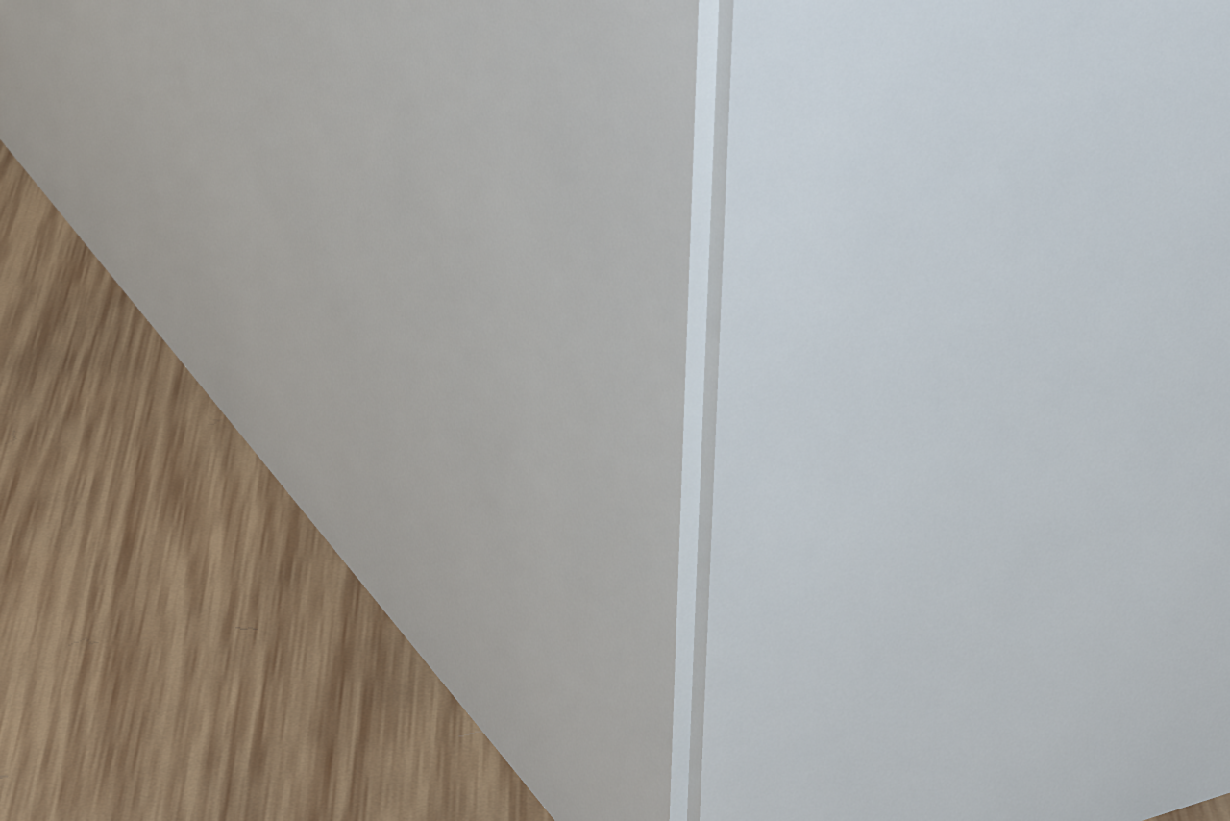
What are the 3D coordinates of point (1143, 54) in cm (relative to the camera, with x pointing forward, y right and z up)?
(53.9, 8.6, 5.8)

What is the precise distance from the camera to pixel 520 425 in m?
0.60

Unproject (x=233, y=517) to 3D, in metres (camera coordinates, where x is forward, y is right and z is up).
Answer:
(0.716, -0.083, -0.023)

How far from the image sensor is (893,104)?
1.705 ft

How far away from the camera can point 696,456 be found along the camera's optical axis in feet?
1.77

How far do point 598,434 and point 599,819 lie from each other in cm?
8.0

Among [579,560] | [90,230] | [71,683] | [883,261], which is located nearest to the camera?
[883,261]

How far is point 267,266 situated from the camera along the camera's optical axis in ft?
2.31

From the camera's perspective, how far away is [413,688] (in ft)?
2.17

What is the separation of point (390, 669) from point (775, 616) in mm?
131

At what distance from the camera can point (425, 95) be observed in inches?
23.80

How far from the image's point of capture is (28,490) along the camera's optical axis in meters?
0.72

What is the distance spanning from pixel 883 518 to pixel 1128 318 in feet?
0.18

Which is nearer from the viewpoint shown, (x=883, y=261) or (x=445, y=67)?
(x=883, y=261)

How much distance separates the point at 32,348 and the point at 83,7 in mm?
82

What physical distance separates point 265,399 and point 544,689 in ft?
0.46

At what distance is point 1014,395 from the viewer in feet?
1.84

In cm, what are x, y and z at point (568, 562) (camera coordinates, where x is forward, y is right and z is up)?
(59.1, -0.8, -2.7)

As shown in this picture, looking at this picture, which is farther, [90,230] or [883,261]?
[90,230]

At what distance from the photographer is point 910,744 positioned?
1.931 feet

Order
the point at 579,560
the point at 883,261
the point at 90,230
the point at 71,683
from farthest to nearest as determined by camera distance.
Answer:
the point at 90,230 > the point at 71,683 > the point at 579,560 > the point at 883,261

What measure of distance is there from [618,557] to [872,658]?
4.8cm
